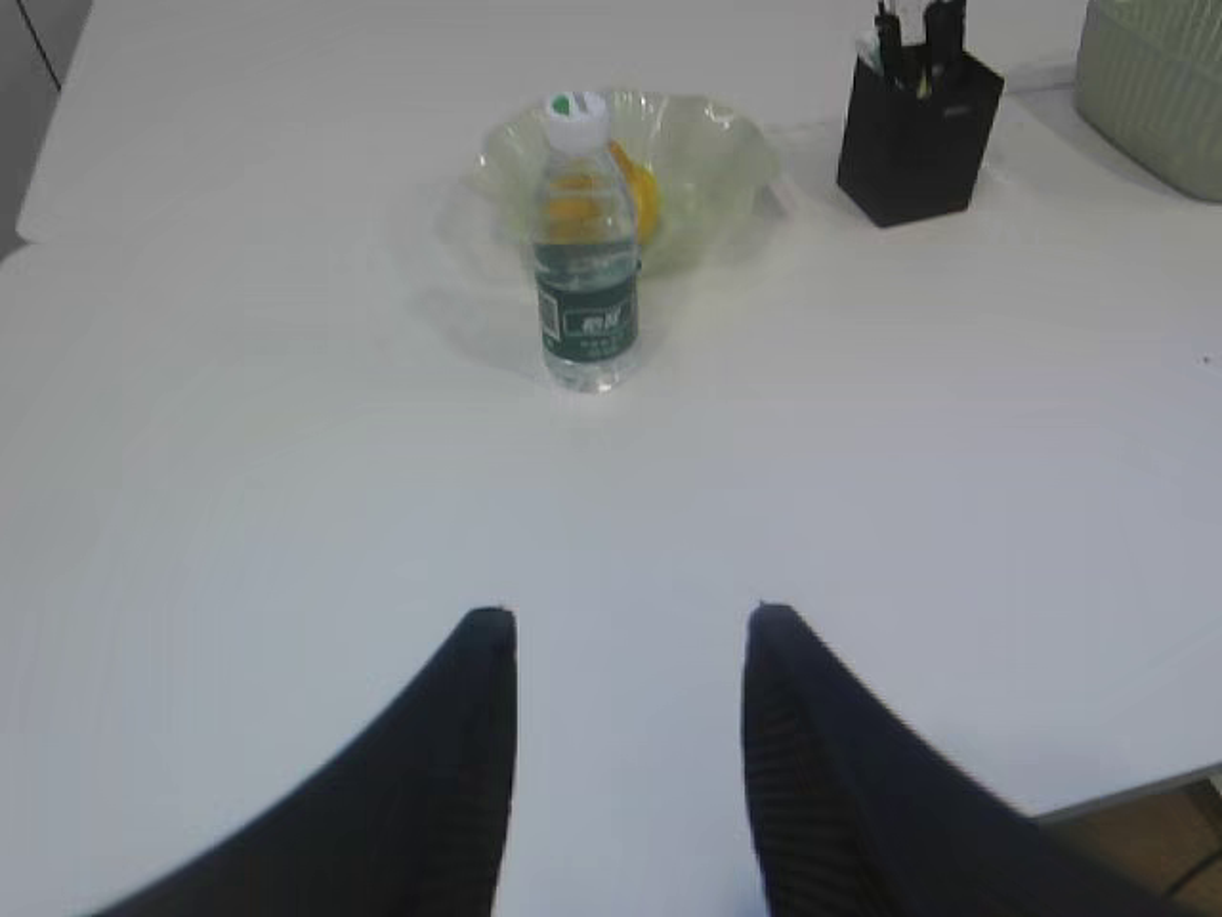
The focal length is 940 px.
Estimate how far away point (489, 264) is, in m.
0.662
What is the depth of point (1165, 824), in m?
0.389
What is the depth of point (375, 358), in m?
0.595
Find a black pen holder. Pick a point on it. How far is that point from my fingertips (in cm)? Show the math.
Where the fingertips would meet: at (629, 675), depth ≈ 12.0 cm
Black pen holder: at (913, 151), depth ≈ 64.3 cm
Ahead = object depth − fingertip depth = 64.3 − 12.0 = 52.3 cm
Right of the fingertips ≈ 20.3 cm
Down from the fingertips ≈ -22.0 cm
Straight-line distance = √(ahead² + right² + down²) = √(52.3² + 20.3² + (-22.0)²) = 60.3 cm
